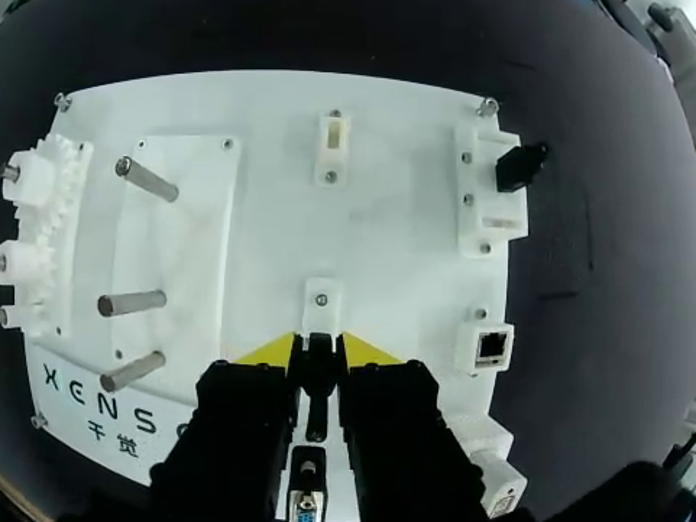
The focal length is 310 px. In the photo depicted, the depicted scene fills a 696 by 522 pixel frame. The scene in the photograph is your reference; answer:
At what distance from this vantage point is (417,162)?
0.142m

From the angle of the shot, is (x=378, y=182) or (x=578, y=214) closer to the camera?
(x=378, y=182)

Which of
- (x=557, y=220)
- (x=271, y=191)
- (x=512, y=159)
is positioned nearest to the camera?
(x=512, y=159)

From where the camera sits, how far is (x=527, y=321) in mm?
154

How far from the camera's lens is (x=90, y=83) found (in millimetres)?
132

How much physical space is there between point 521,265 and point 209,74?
20.6 cm

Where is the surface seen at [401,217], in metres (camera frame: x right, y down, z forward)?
(0.025, -0.020, 0.140)

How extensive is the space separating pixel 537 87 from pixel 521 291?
14.4cm

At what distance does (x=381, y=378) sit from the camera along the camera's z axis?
85 millimetres

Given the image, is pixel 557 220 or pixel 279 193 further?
pixel 557 220

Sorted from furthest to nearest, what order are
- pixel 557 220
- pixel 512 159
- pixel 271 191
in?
pixel 557 220, pixel 271 191, pixel 512 159

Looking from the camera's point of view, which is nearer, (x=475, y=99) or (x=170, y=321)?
(x=170, y=321)

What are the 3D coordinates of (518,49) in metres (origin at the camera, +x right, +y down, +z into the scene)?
(0.132, -0.152, 0.162)

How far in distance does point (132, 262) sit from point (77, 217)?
2.15 inches

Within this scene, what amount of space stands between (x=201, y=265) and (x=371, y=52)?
0.151 metres

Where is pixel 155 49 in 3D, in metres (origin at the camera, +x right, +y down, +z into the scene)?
(-0.129, -0.138, 0.138)

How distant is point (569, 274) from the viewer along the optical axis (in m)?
0.158

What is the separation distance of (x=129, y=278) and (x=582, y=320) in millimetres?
267

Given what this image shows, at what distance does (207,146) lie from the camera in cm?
12.7

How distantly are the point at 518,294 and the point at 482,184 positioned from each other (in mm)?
71

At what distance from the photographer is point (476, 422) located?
0.130 meters

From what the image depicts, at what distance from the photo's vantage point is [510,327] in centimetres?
12.5

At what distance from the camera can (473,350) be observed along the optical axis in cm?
12.5
